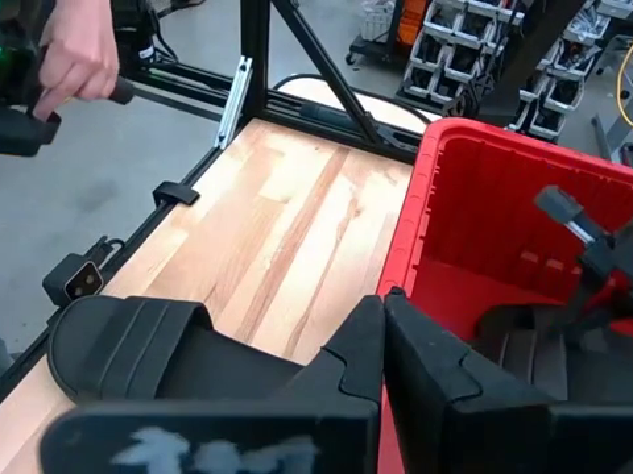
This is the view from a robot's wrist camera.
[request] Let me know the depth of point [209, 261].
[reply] 538 mm
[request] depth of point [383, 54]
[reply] 2587 mm
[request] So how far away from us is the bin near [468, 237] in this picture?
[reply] 514 mm
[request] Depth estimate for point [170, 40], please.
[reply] 2464 mm
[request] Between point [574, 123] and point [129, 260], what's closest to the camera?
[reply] Point [129, 260]
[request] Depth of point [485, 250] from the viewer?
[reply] 518 mm
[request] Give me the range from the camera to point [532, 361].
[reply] 368 mm
